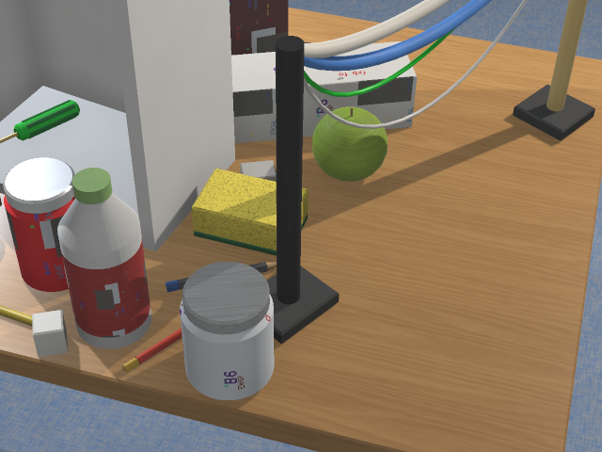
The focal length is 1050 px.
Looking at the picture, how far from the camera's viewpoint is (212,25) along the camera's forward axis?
96.6 centimetres

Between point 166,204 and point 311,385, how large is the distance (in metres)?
0.232

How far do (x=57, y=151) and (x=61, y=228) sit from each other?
0.261m

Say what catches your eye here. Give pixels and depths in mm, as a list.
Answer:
- sponge (240, 211): 995 mm
- screwdriver (44, 121): 1106 mm
- jar (39, 218): 900 mm

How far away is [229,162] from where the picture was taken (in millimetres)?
1099

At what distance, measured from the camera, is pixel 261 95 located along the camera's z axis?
1093mm

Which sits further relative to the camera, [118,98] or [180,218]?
[118,98]

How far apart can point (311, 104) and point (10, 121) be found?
325 mm

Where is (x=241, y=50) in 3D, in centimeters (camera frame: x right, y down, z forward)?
(-6.6, -19.5, 116.8)

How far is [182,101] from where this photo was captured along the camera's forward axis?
959 mm

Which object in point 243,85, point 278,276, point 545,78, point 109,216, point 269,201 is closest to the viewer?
point 109,216

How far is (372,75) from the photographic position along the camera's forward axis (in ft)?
3.641

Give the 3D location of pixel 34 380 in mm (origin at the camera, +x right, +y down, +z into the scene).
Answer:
(-434, 252, 1707)

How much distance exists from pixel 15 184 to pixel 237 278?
0.218 meters

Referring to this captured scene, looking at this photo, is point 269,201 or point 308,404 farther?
point 269,201

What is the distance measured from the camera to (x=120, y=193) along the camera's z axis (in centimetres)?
104.7

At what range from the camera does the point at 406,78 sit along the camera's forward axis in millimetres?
1110

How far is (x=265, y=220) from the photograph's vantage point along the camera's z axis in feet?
3.234
